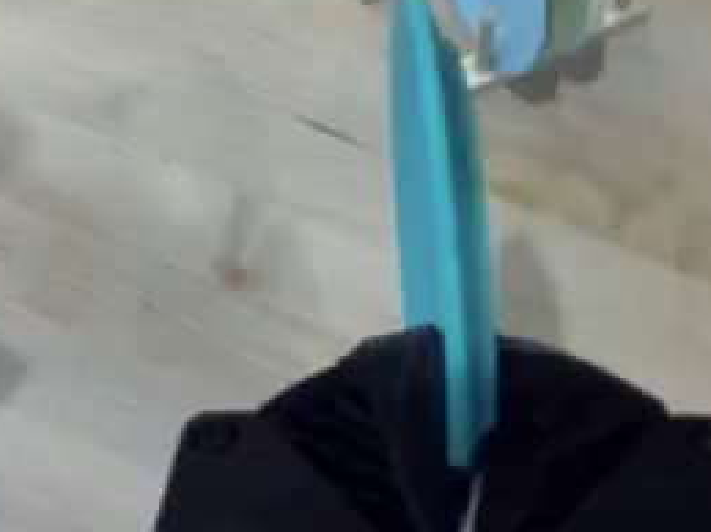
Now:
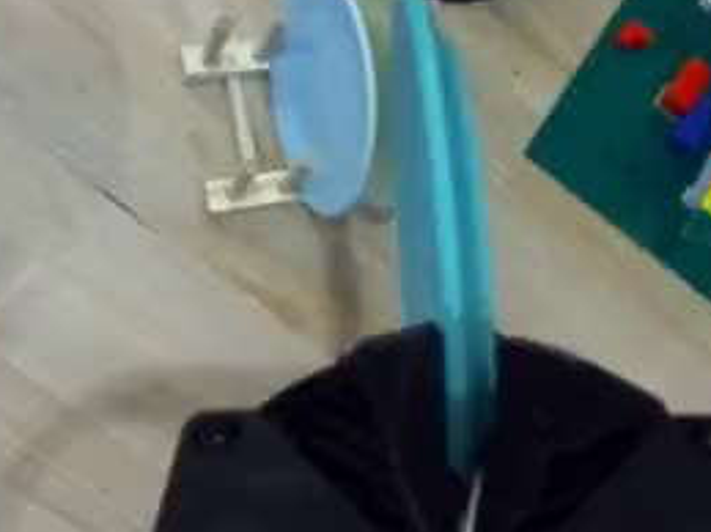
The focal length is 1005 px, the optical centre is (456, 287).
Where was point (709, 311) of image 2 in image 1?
out of view
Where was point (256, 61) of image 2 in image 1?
out of view
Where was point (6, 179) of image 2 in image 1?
[227, 137]
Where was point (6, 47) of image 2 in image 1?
[197, 19]
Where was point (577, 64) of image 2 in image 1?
out of view
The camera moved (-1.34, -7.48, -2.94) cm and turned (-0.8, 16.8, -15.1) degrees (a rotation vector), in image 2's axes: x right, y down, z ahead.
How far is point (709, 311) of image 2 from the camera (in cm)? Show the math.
In image 1: out of view, so can't triangulate
Estimated depth ≈ 59.7 cm
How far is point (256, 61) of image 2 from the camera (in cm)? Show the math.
In image 1: out of view, so can't triangulate
Estimated depth ≈ 49.9 cm
